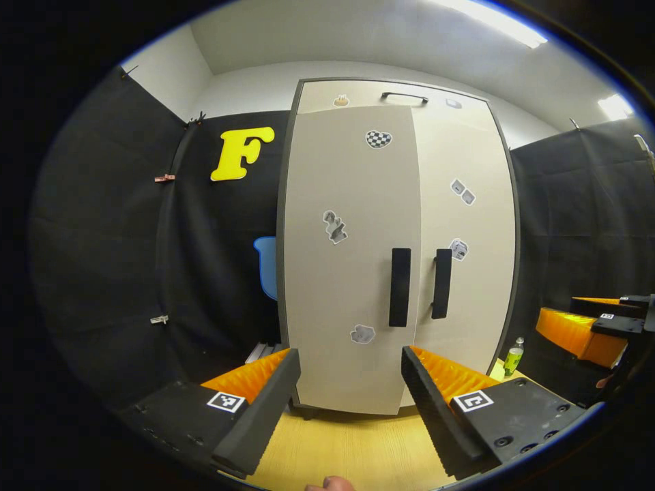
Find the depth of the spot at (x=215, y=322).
87.2 centimeters
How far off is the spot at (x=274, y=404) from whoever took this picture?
8.4 centimeters
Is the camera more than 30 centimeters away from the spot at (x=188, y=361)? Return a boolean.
True
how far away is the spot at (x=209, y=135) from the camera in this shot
86.9 centimeters
